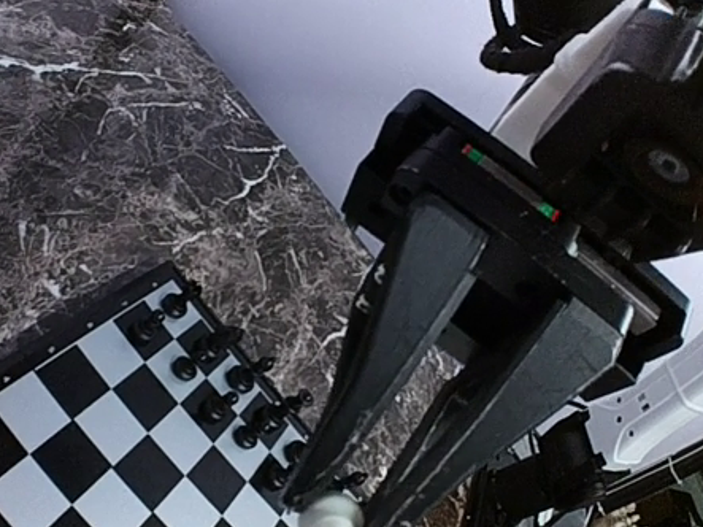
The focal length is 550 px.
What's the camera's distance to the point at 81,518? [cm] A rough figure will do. Approximately 22 centimetres.
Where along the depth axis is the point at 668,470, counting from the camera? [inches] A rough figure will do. 27 inches.
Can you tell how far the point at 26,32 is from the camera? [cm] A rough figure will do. 39 centimetres.
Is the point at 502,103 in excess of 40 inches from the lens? no
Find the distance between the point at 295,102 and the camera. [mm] 695 millimetres or so.
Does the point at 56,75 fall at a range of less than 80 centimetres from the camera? yes
